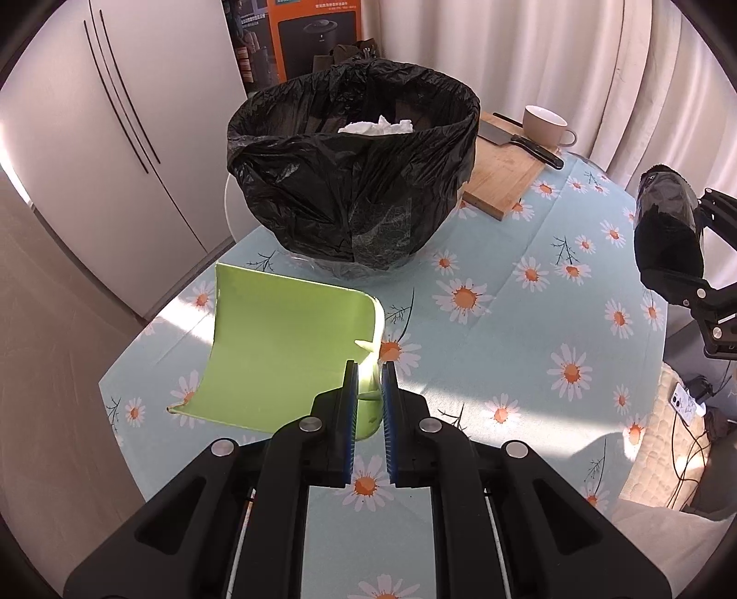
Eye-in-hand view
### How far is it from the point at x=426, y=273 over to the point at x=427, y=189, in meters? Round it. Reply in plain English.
The point at x=426, y=273 and the point at x=427, y=189 are 0.15 m apart.

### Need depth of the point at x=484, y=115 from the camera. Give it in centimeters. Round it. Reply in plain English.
In camera coordinates, the point at x=484, y=115 has a depth of 53 cm.

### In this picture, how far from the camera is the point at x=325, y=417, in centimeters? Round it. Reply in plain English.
The point at x=325, y=417 lies at roughly 8 cm from the camera.

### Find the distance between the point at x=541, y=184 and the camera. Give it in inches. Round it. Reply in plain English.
The range from the camera to the point at x=541, y=184 is 16 in.

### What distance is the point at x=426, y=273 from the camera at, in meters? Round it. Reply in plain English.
The point at x=426, y=273 is at a depth of 0.32 m.

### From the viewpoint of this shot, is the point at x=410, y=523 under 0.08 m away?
no

